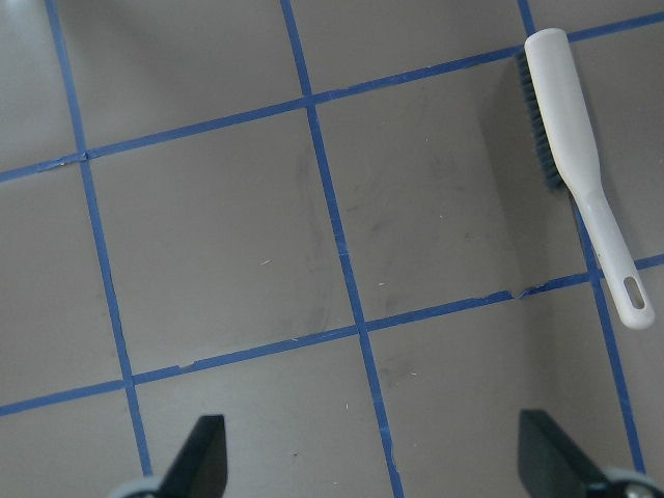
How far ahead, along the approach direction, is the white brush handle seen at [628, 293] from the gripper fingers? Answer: Around 248 mm.
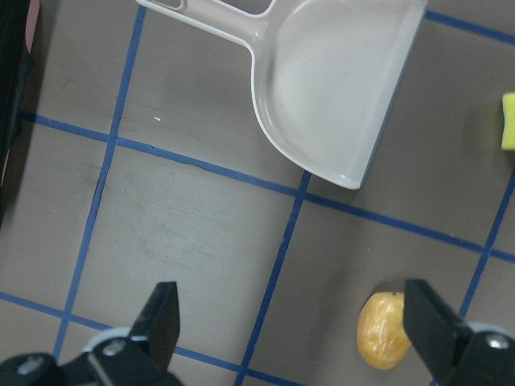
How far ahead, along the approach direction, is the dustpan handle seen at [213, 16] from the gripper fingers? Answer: Around 281 mm.
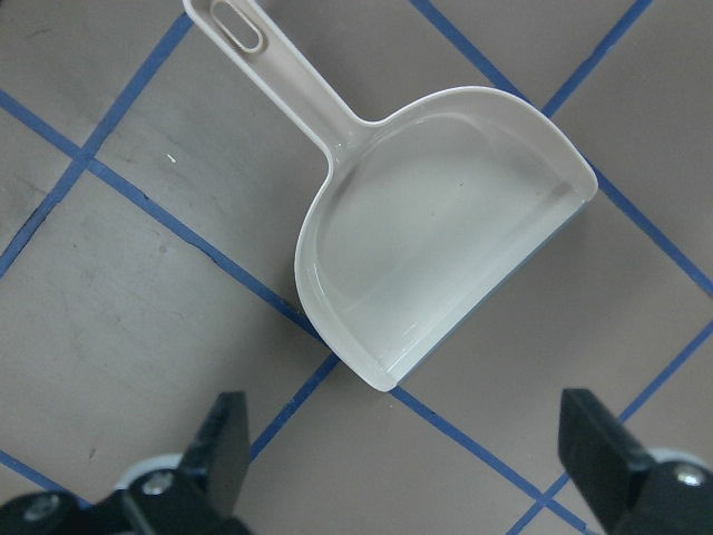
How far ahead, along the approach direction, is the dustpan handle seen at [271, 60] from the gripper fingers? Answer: Around 185 mm.
